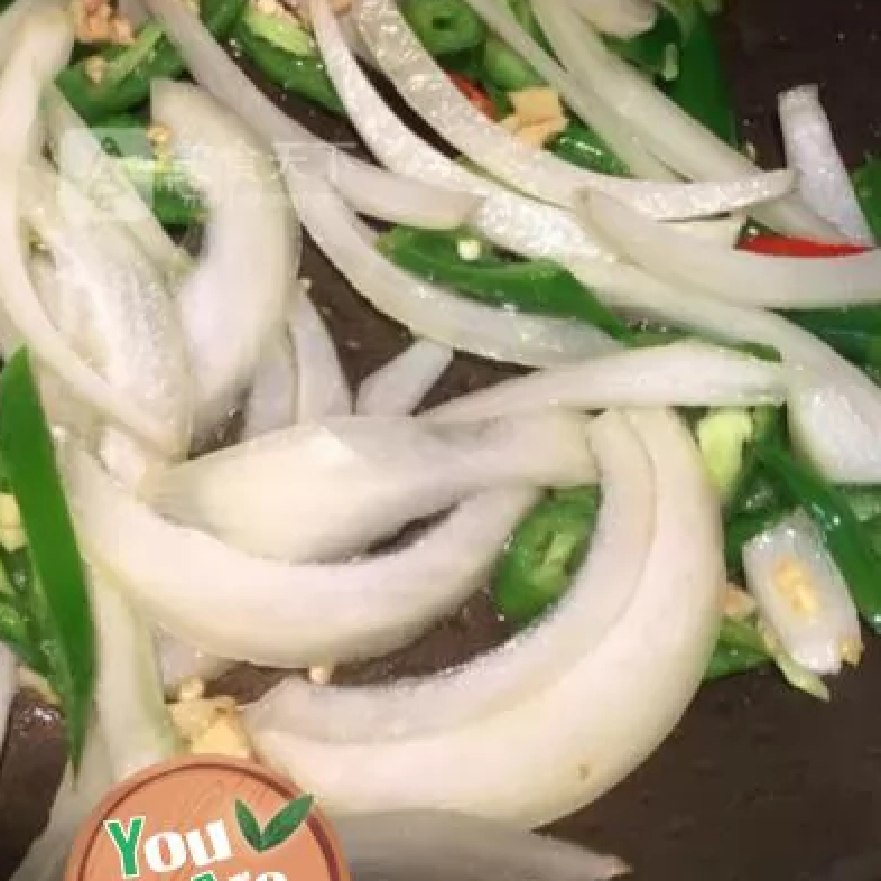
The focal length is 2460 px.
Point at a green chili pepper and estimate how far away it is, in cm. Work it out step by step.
Pixel: (43, 541)
Opposite edges: (12, 357), (79, 756)
Apparent size = √((79 - 12)² + (756 - 357)²) = 405 px
Physical size ≈ 6.1 cm
Depth = focal length · physical size / apparent size = 2460 · 6.1 / 405 = 37.1 cm
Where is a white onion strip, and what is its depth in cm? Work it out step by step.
Pixel: (276, 588)
Opposite edges: (97, 561), (474, 588)
Apparent size = √((474 - 97)² + (588 - 561)²) = 378 px
Physical size ≈ 5.8 cm
Depth = focal length · physical size / apparent size = 2460 · 5.8 / 378 = 37.7 cm
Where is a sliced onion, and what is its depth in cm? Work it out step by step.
Pixel: (581, 700)
Opposite edges: (339, 808), (720, 543)
Apparent size = √((720 - 339)² + (808 - 543)²) = 464 px
Physical size ≈ 7.0 cm
Depth = focal length · physical size / apparent size = 2460 · 7.0 / 464 = 37.1 cm
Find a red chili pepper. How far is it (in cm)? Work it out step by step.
Pixel: (799, 247)
Opposite edges: (738, 243), (866, 252)
Apparent size = √((866 - 738)² + (252 - 243)²) = 128 px
Physical size ≈ 2.1 cm
Depth = focal length · physical size / apparent size = 2460 · 2.1 / 128 = 40.4 cm
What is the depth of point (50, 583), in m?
0.37
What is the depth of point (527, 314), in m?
0.40
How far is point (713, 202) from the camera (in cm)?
40.5
